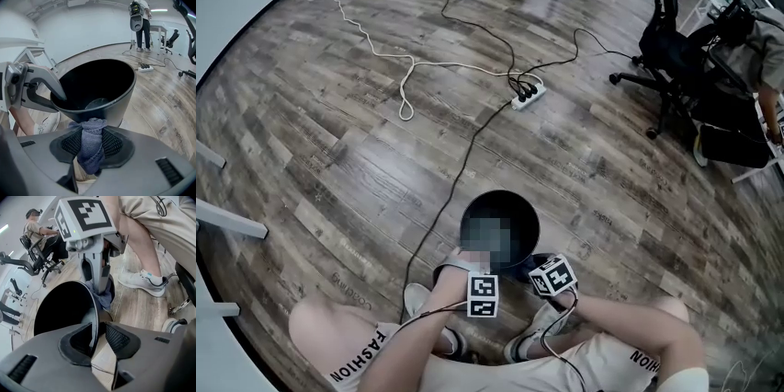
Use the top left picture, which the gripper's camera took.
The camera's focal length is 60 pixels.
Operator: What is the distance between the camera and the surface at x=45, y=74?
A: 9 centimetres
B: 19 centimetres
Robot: A
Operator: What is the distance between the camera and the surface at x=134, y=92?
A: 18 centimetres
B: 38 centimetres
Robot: B
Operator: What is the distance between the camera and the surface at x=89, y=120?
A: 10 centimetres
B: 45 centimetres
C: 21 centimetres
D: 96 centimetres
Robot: A
